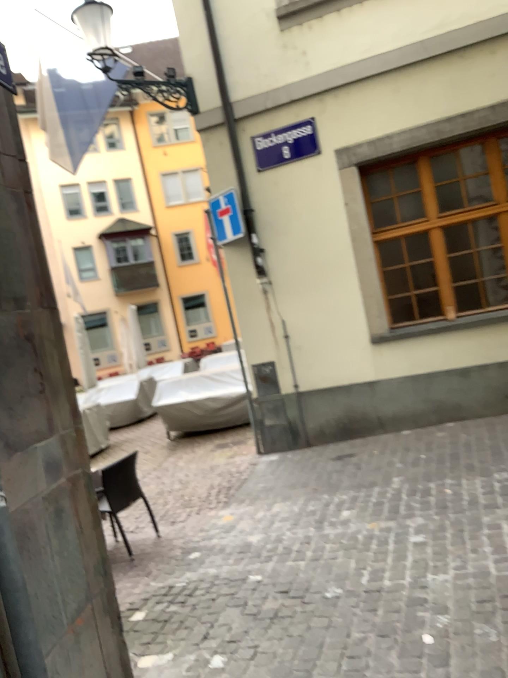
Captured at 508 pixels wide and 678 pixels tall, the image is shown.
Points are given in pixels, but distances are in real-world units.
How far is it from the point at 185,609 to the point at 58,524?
5.03 ft

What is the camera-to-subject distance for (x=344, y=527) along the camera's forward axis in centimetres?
414

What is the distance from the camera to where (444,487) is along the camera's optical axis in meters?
4.44

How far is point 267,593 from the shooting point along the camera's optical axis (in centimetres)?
338

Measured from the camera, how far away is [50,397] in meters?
2.37

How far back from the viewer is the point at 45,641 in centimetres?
203

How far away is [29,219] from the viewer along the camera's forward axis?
2.43 meters

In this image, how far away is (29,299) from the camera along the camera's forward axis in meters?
2.35

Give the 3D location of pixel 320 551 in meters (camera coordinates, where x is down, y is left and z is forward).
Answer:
(1.43, -0.44, 3.82)

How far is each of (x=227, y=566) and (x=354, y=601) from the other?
3.79 feet

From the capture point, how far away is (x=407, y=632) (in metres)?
2.66

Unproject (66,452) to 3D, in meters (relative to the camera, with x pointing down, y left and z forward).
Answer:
(0.49, 0.79, 2.39)

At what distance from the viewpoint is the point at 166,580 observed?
399 cm

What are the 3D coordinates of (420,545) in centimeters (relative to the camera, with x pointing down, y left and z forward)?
(129, -103, 354)
